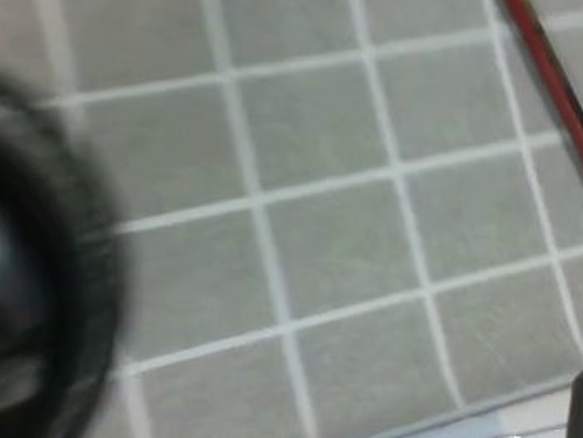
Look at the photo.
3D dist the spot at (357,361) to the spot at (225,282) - 0.046 metres
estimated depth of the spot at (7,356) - 0.237 metres
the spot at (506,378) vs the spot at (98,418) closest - the spot at (98,418)
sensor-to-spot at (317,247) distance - 0.302 metres
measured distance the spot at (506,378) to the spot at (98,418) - 0.126 metres
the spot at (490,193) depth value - 0.325 metres
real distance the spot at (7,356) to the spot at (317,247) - 0.102 metres
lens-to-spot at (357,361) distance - 0.300 metres
